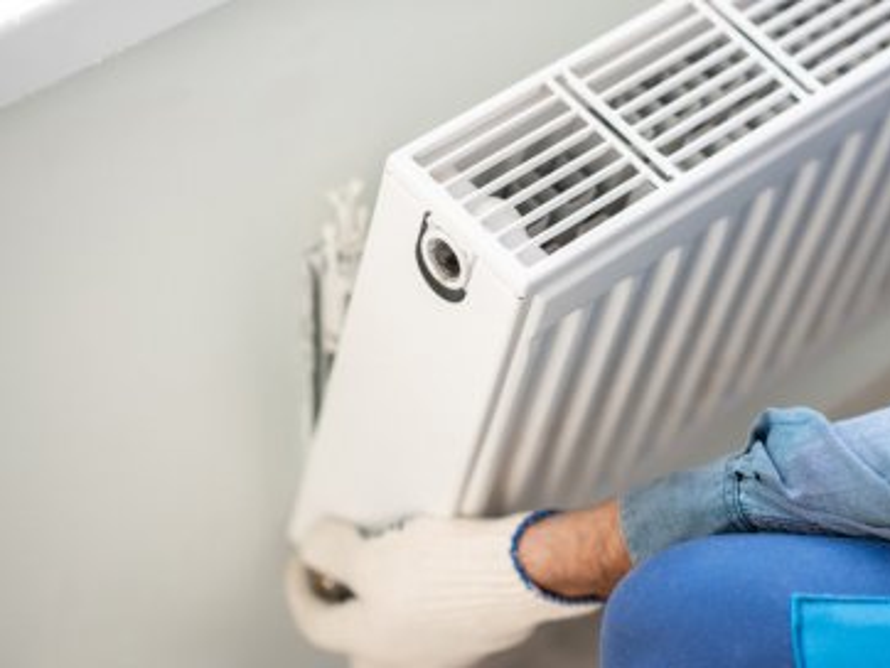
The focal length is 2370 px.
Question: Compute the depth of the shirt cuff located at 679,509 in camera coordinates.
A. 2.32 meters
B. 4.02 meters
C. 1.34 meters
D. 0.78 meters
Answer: C

